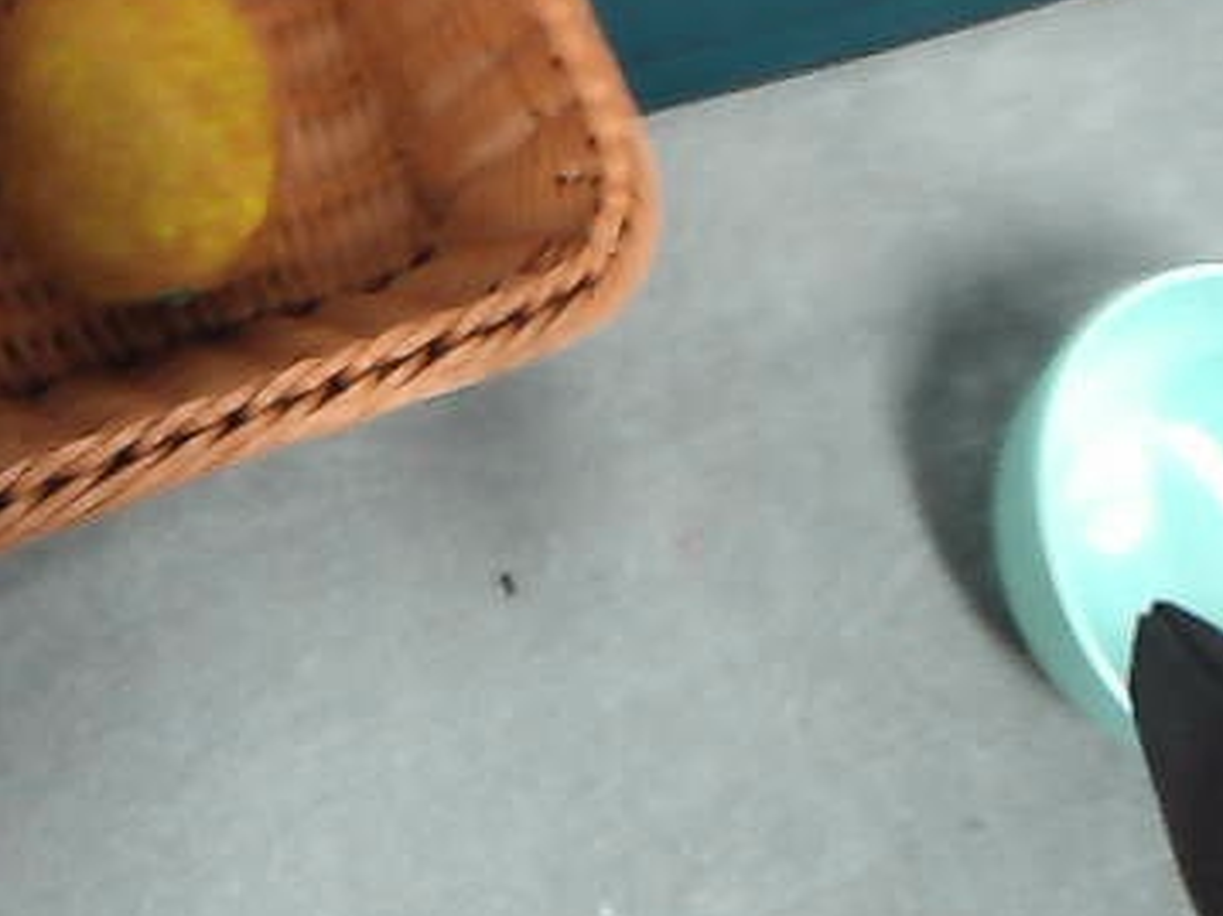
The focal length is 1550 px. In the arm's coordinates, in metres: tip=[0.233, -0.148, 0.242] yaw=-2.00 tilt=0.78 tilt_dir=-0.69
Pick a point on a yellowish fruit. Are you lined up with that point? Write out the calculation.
Yellowish fruit: pixel (138, 128)
Spot straight below the gripper: (310, 819)
Error right in the image ≈ -0.046 m
Error up in the image ≈ 0.123 m
Image right, in the arm's axes = (cos(yaw), sin(yaw)) = (cos(-2.00), sin(-2.00)) = (-0.416, -0.909)
Image up, in the arm's axes = (-sin(yaw), cos(yaw)) = (0.909, -0.416)
Move = error right × image right + error up × image up = -0.046 × (-0.416, -0.909) + 0.123 × (0.909, -0.416) = (0.131, -0.009) m
Target = tip + move = (0.233, -0.148) + (0.131, -0.009) = (0.364, -0.157) m
Distance to move = √(0.131² + (-0.009)²) = 0.131 m
Lined up (within 0.02 m)? 0.131 ≥ 0.02, so no
